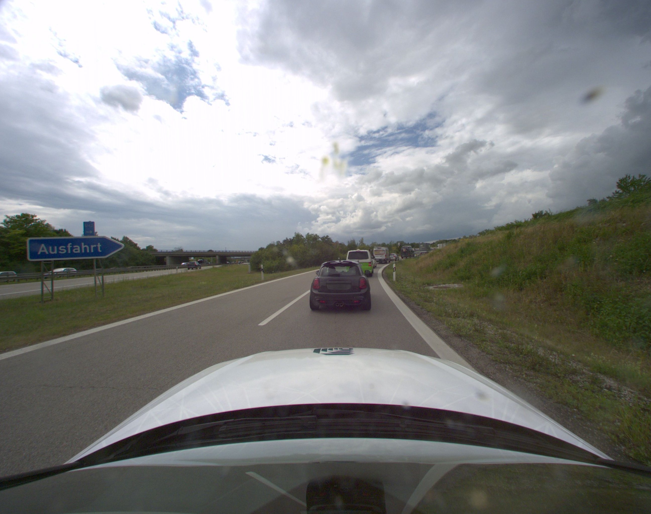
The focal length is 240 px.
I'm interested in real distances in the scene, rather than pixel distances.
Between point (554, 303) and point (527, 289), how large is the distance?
4.48 feet

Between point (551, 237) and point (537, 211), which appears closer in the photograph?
point (551, 237)

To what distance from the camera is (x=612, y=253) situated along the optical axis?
22.3 feet

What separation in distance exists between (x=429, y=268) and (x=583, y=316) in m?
13.6

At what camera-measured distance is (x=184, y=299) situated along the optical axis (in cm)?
918

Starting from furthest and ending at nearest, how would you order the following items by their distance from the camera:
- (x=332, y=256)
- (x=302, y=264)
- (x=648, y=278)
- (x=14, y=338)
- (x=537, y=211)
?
1. (x=537, y=211)
2. (x=332, y=256)
3. (x=302, y=264)
4. (x=648, y=278)
5. (x=14, y=338)

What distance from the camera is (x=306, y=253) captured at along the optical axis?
49804mm

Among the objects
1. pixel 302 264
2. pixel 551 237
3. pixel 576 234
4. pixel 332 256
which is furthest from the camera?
pixel 332 256

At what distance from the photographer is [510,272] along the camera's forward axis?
957 centimetres

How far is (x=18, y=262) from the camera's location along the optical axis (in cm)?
4353

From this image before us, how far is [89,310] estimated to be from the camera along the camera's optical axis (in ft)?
25.1

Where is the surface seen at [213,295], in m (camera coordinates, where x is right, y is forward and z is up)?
(-4.86, 10.13, -1.64)

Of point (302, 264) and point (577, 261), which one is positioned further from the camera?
point (302, 264)

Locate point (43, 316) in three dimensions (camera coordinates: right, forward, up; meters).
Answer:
(-7.92, 6.72, -1.65)

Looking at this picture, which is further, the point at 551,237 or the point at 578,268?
the point at 551,237

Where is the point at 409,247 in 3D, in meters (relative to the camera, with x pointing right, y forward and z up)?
(18.28, 56.02, 1.88)

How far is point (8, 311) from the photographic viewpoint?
864cm

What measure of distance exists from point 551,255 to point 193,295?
14.0m

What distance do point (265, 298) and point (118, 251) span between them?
764cm

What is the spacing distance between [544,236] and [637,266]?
5593 mm

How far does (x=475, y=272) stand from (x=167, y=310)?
12.8 m

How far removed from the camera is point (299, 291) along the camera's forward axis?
10.9 meters

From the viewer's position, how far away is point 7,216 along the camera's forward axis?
151 feet
